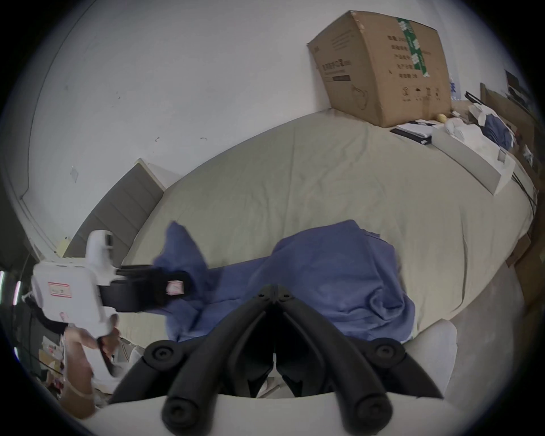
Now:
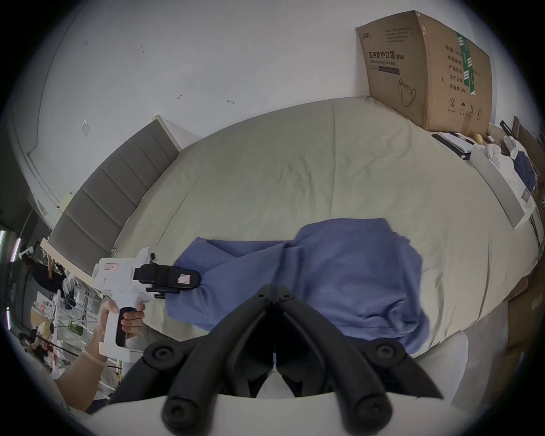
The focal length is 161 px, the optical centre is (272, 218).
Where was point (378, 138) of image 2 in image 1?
[333, 148]
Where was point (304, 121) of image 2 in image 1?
[268, 147]
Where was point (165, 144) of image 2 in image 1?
[150, 186]
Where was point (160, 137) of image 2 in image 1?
[144, 180]
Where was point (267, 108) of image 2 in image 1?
[238, 139]
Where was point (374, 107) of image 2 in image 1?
[334, 118]
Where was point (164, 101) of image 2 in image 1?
[144, 144]
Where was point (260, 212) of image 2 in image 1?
[228, 240]
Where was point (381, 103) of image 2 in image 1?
[340, 112]
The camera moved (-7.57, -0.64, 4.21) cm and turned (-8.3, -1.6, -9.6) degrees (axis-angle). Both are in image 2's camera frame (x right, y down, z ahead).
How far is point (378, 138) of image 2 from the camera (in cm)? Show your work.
Match in image 1: (333, 148)
Lens distortion: too large to triangulate
Depth ≈ 39.3 cm
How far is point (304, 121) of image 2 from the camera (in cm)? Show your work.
Match in image 1: (268, 147)
Lens distortion: too large to triangulate
Depth ≈ 62.2 cm
